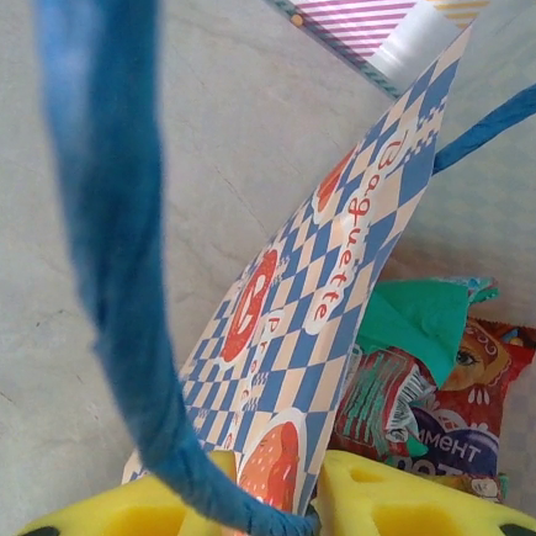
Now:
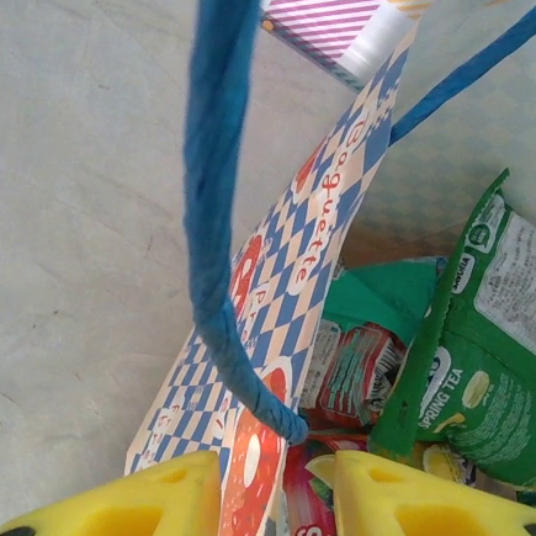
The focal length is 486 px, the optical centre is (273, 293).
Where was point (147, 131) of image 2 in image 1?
[165, 126]
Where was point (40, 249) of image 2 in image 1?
[47, 245]
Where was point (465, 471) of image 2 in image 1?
hidden
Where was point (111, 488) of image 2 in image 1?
on the gripper
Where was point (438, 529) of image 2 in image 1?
on the gripper
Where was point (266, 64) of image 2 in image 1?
[293, 61]
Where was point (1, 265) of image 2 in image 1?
[7, 260]
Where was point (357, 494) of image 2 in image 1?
on the gripper
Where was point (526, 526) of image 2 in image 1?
on the gripper
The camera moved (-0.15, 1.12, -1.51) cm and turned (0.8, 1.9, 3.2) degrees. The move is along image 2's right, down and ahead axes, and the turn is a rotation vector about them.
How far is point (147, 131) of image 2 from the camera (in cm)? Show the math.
In image 1: (165, 126)
Lens distortion: small
With the camera's turn undone = (165, 126) rotated by (-0.8, -1.9, -3.2) degrees = (139, 139)
Parallax in x = 139 - 147 = -8 px, too small to triangulate
Depth by eye ≈ 39.0 cm
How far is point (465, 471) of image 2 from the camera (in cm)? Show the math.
In image 1: hidden, so can't triangulate
Depth by eye ≈ 23.8 cm
